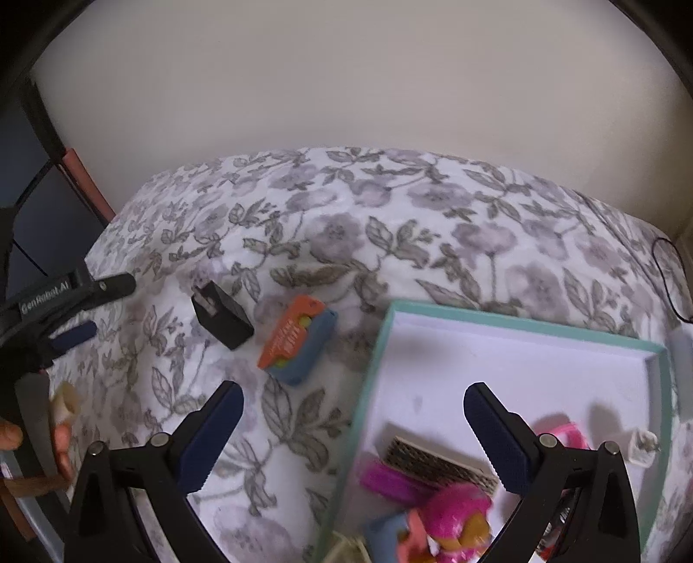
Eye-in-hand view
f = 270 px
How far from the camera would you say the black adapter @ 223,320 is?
approx. 0.195 m
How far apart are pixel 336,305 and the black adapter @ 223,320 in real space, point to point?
approx. 0.096 m
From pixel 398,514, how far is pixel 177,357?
approx. 0.245 m
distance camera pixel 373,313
approx. 0.218 m
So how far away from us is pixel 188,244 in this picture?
approx. 0.322 m
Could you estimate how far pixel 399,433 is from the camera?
approx. 0.166 m
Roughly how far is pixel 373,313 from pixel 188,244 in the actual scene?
approx. 0.287 m
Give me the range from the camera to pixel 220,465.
approx. 0.171 m
